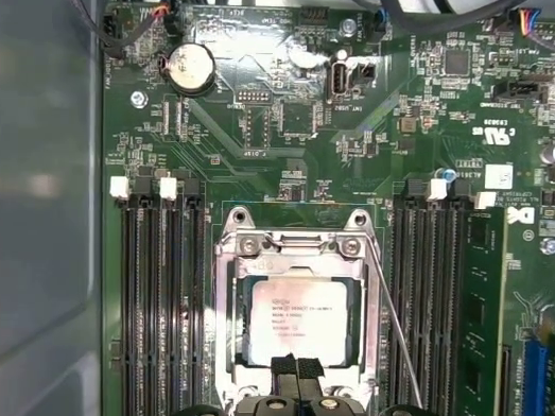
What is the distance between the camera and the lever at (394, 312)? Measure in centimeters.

20.0 cm

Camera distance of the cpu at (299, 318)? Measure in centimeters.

19.2 cm

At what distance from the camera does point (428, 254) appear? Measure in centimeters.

19.9 cm

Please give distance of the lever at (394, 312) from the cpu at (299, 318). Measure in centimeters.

4.6 cm

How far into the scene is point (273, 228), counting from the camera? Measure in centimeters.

19.7 cm

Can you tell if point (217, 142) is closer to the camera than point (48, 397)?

No

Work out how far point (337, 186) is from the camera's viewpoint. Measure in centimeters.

20.0 cm

